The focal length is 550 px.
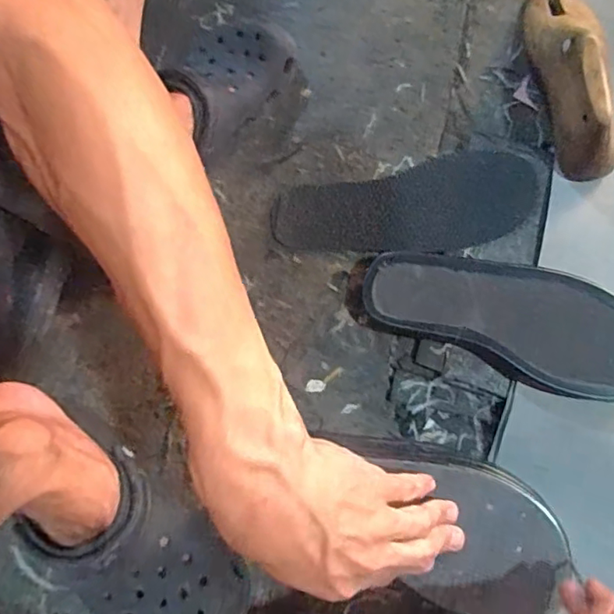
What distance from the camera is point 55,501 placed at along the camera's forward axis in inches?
17.78

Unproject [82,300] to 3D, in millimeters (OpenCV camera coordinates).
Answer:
(-213, -11, 580)

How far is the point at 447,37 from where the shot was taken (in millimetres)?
548

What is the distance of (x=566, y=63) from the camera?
45.5 cm

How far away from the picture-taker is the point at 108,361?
573mm

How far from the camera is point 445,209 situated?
0.514 metres

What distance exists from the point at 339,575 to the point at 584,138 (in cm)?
38.8

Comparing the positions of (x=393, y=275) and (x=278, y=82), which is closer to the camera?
(x=393, y=275)

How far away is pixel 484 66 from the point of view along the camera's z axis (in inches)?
21.40

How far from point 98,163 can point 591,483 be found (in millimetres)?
449

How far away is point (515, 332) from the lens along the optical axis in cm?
45.4

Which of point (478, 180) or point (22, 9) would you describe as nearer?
point (22, 9)

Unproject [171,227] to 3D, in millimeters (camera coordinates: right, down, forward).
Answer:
(-65, -41, 282)

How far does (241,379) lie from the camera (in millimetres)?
298

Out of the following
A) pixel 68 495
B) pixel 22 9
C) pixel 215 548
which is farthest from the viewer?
pixel 215 548

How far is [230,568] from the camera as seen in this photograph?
49.4cm

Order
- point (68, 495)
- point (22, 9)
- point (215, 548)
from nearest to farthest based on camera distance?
point (22, 9) → point (68, 495) → point (215, 548)

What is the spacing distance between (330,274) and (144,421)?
0.719 ft

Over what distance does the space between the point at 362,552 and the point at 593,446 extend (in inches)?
9.81

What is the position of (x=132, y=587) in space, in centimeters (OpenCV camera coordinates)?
(-13.3, 21.9, 49.4)

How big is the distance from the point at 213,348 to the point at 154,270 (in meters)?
0.048

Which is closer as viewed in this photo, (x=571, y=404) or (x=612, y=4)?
(x=571, y=404)

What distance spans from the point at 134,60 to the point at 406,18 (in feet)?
1.254
